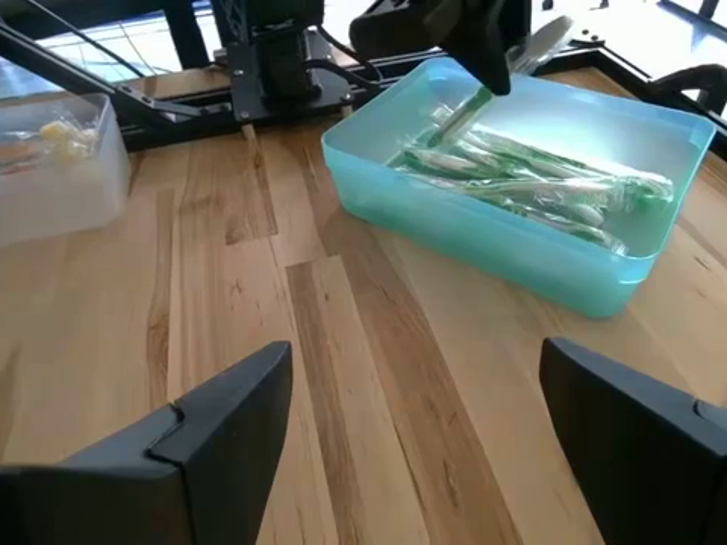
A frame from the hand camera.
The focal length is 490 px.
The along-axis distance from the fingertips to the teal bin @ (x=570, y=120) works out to 36.3 centimeters.
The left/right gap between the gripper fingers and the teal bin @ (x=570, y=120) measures 15.9 centimeters right.
